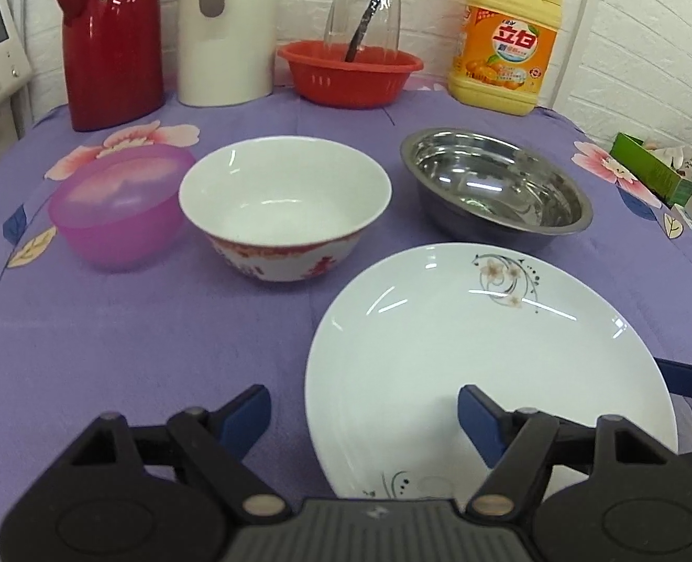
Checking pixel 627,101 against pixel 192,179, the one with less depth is pixel 192,179.
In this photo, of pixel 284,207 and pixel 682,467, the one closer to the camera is pixel 682,467.
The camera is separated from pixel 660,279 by 264 millimetres.
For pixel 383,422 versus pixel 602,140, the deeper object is pixel 602,140.
